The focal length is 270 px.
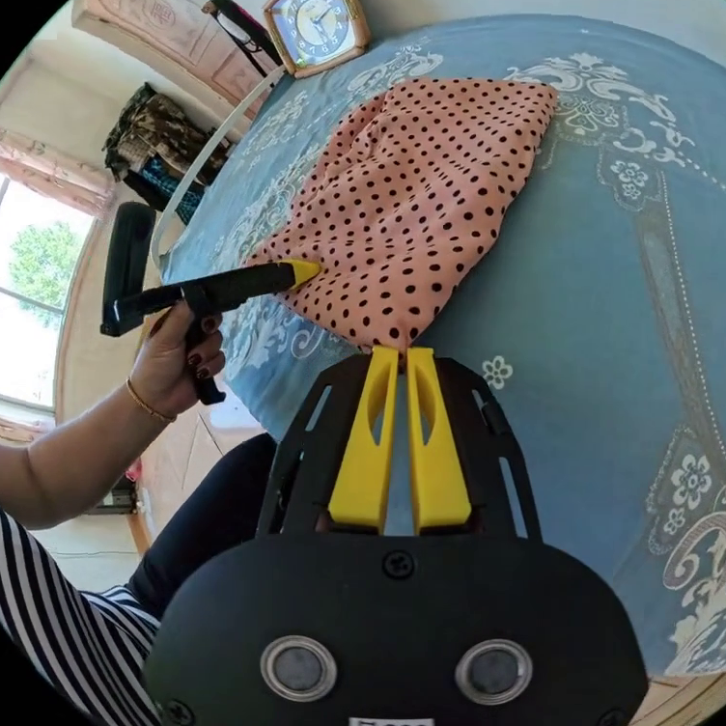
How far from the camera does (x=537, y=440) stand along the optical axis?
185mm

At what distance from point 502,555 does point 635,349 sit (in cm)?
22.8

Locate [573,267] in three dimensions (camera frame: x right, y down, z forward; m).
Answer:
(0.189, -0.087, 0.188)

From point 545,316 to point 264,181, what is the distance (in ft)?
2.389

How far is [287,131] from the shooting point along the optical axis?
0.632 meters

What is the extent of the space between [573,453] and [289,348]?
13.87 inches

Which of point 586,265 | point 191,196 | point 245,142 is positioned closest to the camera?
point 586,265

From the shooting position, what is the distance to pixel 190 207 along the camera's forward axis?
2280mm

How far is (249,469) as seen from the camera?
0.357 metres

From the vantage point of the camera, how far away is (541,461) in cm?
18.0

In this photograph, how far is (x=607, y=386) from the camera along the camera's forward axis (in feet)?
0.524

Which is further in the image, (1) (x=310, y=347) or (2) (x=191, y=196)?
(2) (x=191, y=196)

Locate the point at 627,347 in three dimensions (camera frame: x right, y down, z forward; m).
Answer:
(0.216, -0.012, 0.154)

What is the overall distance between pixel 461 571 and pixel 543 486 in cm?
19.2

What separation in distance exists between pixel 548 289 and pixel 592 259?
5.5cm

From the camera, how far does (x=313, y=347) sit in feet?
1.140

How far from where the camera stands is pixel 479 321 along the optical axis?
0.759 feet

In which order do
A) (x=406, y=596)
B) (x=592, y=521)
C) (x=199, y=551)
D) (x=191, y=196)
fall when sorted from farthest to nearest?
(x=191, y=196), (x=199, y=551), (x=592, y=521), (x=406, y=596)

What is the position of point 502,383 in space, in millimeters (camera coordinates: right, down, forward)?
(119, 18, 210)

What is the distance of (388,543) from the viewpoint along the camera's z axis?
49mm

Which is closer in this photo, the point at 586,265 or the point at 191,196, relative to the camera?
the point at 586,265

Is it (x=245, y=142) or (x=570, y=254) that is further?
(x=245, y=142)

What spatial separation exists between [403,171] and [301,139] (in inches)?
19.85
